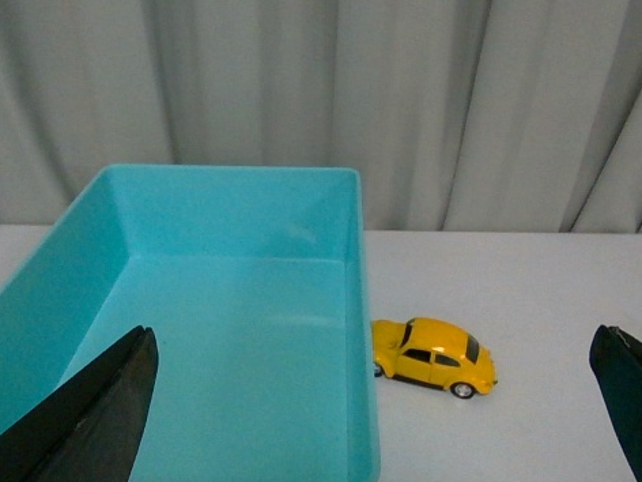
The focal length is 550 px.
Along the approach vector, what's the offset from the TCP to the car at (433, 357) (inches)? 8.5
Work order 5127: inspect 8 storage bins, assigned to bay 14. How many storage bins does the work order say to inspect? The work order says to inspect 8 storage bins.
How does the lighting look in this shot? The lighting is soft and somewhat dim, with no harsh shadows.
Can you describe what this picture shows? A yellow toy car sits on a white surface beside an empty turquoise bin, with a pale grey curtain behind and dark gripper fingers at the left and right edges.
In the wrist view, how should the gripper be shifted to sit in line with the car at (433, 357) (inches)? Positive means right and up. 3.0, -8.6
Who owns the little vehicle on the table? Can't tell from the photo.
